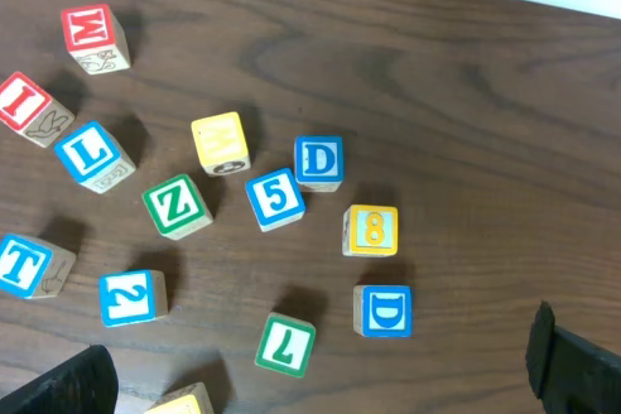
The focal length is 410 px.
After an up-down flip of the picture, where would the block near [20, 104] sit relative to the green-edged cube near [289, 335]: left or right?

left

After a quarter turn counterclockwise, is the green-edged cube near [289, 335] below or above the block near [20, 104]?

above

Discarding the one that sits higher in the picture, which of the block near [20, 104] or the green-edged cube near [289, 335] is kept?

the green-edged cube

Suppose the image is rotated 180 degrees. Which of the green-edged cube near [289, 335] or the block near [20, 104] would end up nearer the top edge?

the green-edged cube

